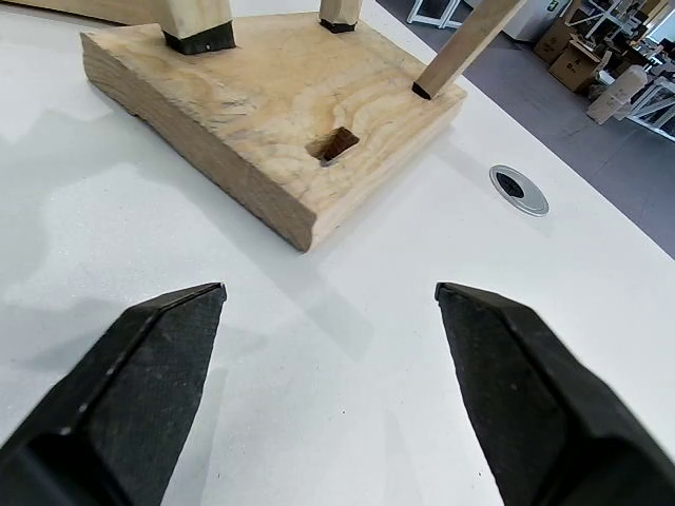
The difference in camera distance, the surface at (154, 83) minus the surface at (366, 455), is 3.1 cm.
In this image, the depth of the surface at (322, 95) is roughly 18.8 cm.
Relative to the surface at (239, 404), the surface at (157, 216) is further back by 2.7 cm.
Relative to the camera, the surface at (522, 313) sits at a depth of 6.8 cm.
